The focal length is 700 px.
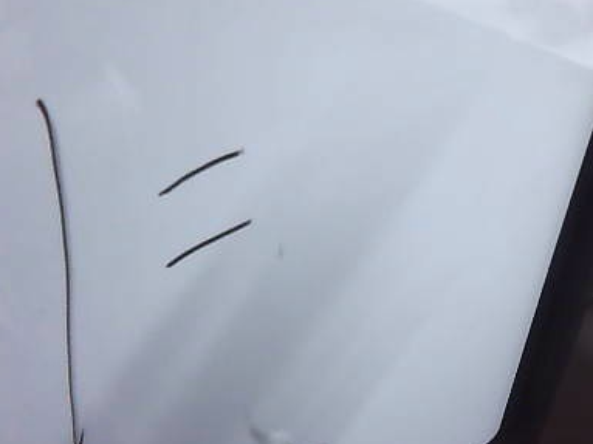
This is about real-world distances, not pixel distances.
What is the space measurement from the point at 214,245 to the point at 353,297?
8.8cm

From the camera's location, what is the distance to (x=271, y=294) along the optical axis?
0.265 m

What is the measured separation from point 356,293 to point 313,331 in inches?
0.96

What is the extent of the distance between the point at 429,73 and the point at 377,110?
0.026 metres

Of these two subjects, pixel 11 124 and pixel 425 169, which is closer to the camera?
pixel 11 124

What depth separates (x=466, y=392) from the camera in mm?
441

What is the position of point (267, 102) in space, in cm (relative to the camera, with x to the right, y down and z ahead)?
(-0.9, -3.6, 21.3)

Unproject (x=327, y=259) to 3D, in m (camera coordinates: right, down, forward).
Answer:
(0.012, 0.014, 0.273)

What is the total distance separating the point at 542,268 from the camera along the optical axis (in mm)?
415

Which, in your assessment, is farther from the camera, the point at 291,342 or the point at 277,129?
the point at 291,342

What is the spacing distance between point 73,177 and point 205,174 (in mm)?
39

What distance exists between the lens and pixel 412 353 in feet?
1.192

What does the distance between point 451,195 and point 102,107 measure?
17.0cm

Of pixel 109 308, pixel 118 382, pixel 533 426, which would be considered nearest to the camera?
pixel 109 308

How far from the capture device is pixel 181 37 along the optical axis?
0.607 feet

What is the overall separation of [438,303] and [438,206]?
7.0 cm

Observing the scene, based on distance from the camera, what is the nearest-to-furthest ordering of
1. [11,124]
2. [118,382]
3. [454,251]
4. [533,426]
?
[11,124], [118,382], [454,251], [533,426]

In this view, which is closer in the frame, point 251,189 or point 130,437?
point 251,189

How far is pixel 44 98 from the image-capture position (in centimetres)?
17.3

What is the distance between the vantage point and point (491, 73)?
0.275m

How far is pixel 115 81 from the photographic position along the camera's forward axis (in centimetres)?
18.1

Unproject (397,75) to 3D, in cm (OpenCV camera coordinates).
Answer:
(3.5, -5.1, 24.1)

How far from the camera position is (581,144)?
359 mm
